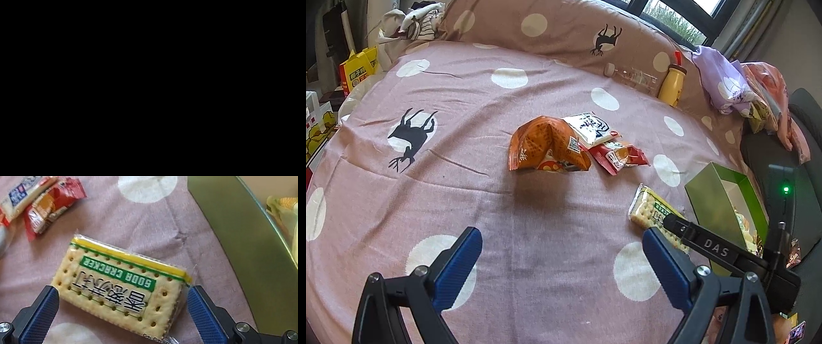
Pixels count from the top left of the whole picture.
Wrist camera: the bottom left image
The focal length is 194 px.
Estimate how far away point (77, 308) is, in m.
0.151
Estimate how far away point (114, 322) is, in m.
0.126
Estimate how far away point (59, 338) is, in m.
0.139
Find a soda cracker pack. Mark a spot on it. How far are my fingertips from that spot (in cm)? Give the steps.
Where the fingertips would meet: at (125, 289), depth ≈ 12.9 cm
Soda cracker pack: at (121, 286), depth ≈ 13.6 cm
Ahead = object depth − fingertip depth = 13.6 − 12.9 = 0.7 cm
Right of the fingertips ≈ -0.3 cm
Down from the fingertips ≈ 0.0 cm
Distance = √(ahead² + right² + down²) = √(0.7² + (-0.3)² + 0.0²) = 0.8 cm
